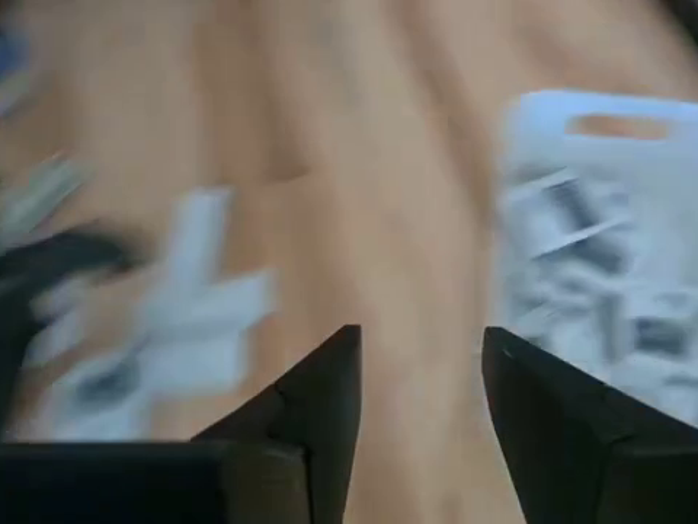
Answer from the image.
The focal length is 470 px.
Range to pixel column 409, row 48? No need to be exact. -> 16 inches
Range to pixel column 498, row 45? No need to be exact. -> 15 inches
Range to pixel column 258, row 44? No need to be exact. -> 16 inches
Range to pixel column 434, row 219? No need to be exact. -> 13 inches
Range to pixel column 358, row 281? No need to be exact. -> 12 inches
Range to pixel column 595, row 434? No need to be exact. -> 2 inches
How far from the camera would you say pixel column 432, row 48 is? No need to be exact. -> 16 inches
